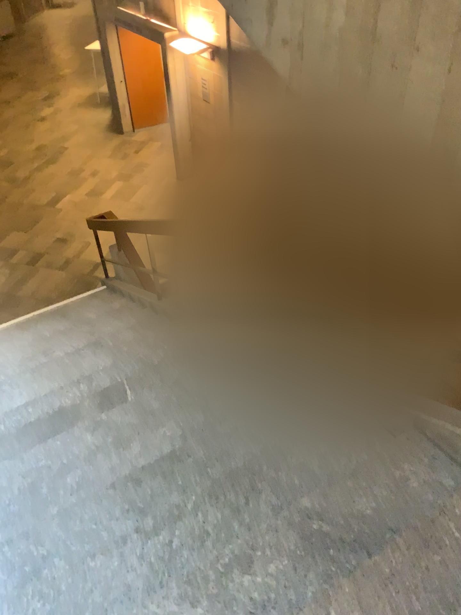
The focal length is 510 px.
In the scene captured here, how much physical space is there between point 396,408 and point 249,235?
1043mm

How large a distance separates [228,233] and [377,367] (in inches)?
39.0

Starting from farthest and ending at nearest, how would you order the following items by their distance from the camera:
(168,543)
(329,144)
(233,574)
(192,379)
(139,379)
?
(139,379), (192,379), (329,144), (168,543), (233,574)

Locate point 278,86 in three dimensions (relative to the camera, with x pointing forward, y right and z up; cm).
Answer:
(231, 22, 97)

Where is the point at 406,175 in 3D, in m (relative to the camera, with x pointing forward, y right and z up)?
(1.82, 0.63, 0.45)

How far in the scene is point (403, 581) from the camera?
1.41 m

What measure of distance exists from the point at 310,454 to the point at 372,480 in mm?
312

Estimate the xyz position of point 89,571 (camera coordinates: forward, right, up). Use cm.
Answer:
(180, -50, -96)

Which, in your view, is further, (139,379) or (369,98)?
(139,379)

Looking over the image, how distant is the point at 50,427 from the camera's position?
117 inches

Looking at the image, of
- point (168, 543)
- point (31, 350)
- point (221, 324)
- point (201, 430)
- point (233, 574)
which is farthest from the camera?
point (31, 350)

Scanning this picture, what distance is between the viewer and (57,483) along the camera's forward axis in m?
2.39

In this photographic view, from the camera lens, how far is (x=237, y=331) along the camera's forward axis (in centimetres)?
349

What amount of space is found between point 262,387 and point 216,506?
910 millimetres

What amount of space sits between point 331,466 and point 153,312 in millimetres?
2832

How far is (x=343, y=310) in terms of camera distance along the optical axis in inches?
90.4

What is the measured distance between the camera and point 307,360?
2.64m

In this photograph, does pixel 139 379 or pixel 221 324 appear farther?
pixel 221 324

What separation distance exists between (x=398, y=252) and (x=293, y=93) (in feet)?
2.98

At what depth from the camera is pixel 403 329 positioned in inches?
77.2

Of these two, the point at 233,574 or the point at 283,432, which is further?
the point at 283,432

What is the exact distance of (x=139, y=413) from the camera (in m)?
2.83

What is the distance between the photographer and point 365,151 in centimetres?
195
